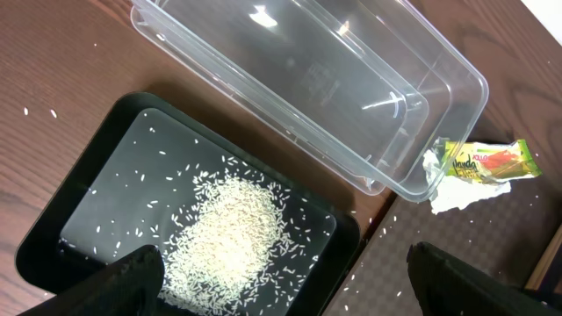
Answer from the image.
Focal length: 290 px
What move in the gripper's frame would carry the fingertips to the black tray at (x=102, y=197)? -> left: 175 mm, down: 83 mm, forward: 158 mm
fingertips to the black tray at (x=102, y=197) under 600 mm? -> yes
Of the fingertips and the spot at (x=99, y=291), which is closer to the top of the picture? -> the fingertips
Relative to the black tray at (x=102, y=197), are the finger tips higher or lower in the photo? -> lower
